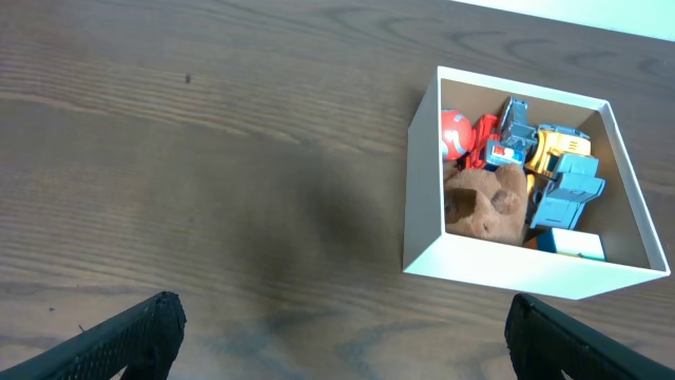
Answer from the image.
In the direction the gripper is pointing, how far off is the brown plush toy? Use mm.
198 millimeters
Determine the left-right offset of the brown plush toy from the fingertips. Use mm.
right by 129 millimeters
